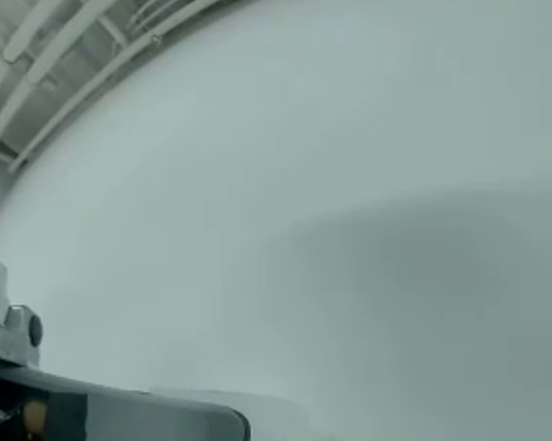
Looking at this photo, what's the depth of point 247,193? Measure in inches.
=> 13.3 in
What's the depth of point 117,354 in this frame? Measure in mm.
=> 290 mm
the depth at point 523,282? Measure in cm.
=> 15.8 cm
